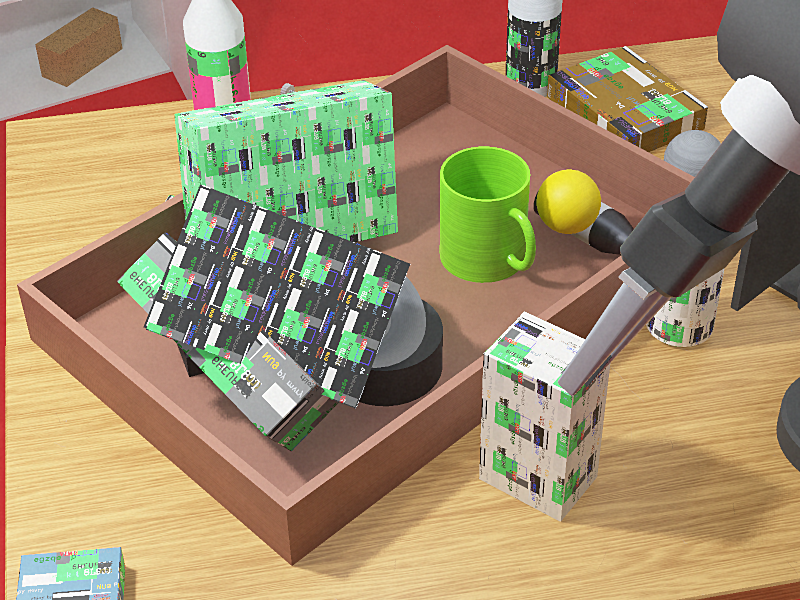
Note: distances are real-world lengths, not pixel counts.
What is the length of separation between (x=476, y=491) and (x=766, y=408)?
0.297 meters

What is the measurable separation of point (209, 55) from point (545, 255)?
17.35 inches

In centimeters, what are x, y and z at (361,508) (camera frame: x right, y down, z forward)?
(-3.4, 18.6, 131.2)

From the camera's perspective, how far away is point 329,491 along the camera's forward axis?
4.131ft

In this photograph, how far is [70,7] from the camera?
346.5 cm

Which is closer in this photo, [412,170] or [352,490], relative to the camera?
[352,490]

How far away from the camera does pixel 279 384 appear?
1309 millimetres

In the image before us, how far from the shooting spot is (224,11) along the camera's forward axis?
64.39 inches

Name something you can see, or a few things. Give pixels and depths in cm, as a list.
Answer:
- book (277, 291): 133.2 cm

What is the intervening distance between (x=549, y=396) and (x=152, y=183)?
649 mm

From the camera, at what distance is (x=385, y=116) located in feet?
4.979

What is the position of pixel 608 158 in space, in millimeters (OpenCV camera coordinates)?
(229, -155, 1618)

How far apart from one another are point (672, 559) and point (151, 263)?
54.2cm

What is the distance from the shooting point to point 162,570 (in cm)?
127.3

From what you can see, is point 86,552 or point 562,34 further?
point 562,34

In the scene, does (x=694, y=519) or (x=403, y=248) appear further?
(x=403, y=248)

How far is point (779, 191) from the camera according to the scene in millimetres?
1301

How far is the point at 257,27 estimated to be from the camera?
139.47 inches
